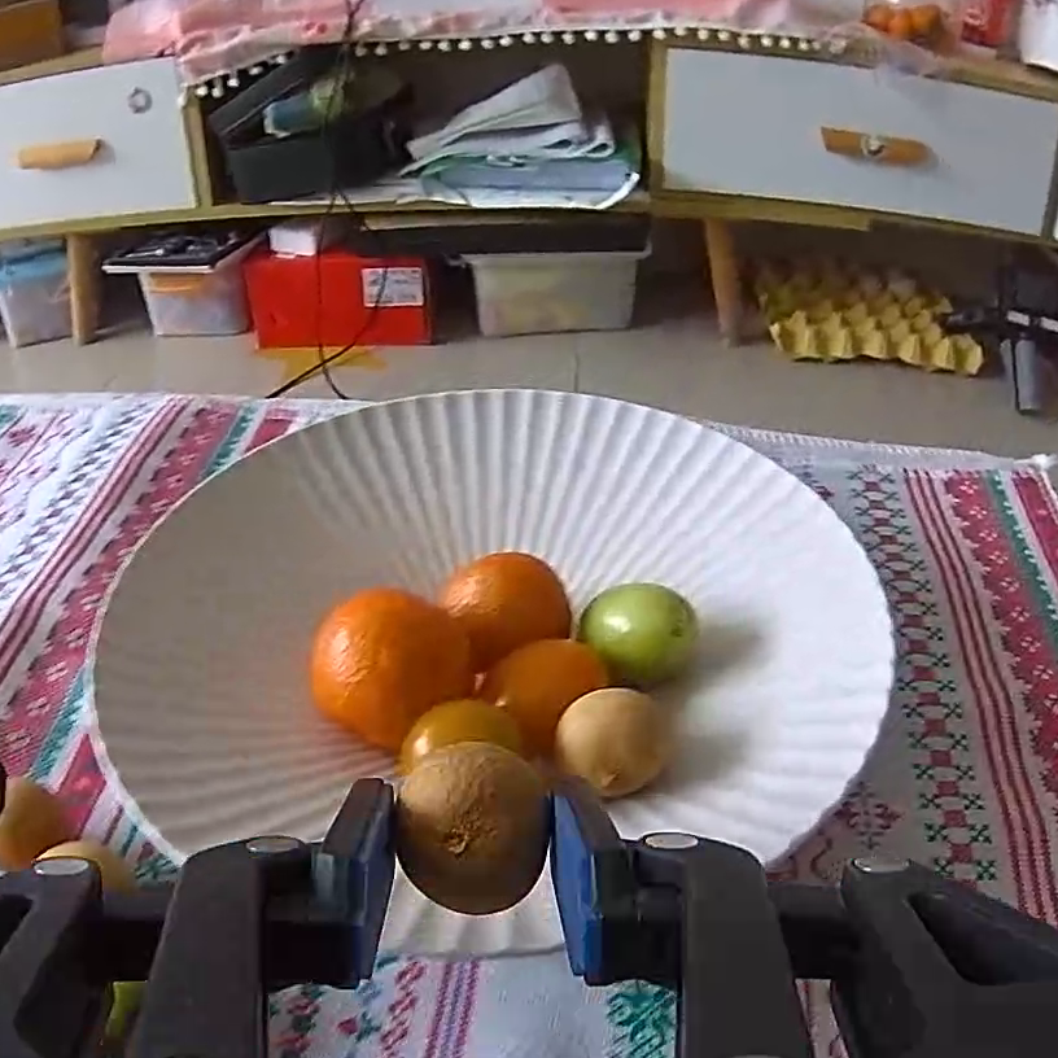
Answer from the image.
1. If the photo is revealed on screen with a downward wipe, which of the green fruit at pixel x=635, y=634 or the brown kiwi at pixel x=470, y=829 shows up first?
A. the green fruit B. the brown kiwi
A
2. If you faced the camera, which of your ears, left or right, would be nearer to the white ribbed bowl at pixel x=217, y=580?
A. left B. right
B
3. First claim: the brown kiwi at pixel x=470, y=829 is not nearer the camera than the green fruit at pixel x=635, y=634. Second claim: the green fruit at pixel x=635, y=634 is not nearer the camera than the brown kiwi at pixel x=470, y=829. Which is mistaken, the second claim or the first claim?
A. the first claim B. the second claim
A
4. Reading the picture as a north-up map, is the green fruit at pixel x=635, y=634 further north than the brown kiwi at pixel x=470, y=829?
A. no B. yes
B
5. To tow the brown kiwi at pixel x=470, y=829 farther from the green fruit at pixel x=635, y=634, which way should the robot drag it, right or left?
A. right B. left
B
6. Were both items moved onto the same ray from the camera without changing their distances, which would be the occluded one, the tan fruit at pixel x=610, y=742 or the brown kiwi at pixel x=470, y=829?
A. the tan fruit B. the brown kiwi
A
